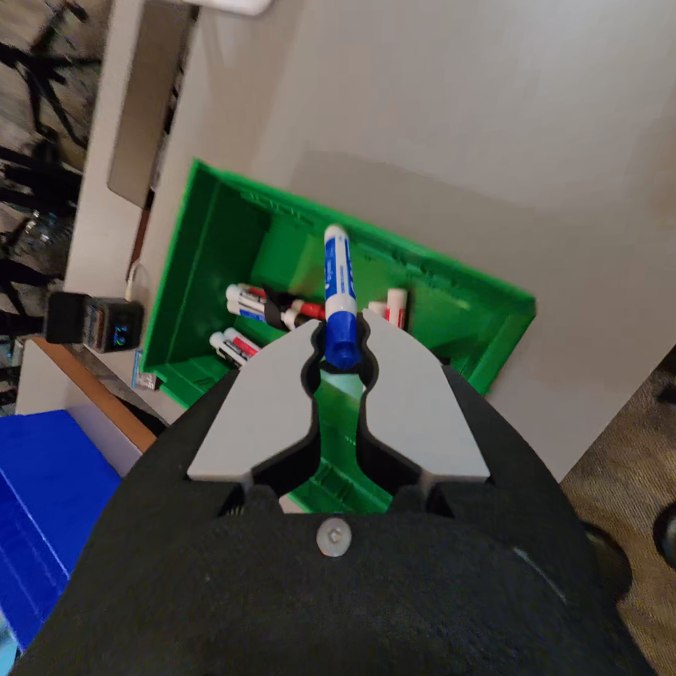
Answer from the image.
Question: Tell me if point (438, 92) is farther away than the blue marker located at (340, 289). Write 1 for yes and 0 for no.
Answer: 1

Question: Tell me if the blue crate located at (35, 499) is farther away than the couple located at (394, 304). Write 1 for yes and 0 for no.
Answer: 1

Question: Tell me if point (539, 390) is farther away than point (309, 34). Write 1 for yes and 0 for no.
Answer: 0

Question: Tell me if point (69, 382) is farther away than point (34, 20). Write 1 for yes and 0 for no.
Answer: 0

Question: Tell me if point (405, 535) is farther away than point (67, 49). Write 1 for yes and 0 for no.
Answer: 0

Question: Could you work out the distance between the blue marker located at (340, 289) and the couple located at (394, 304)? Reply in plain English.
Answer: Straight-line distance, the blue marker located at (340, 289) to the couple located at (394, 304): 129 mm.

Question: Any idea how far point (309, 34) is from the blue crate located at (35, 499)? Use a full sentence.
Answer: A string stretched from point (309, 34) to the blue crate located at (35, 499) would measure 613 mm.

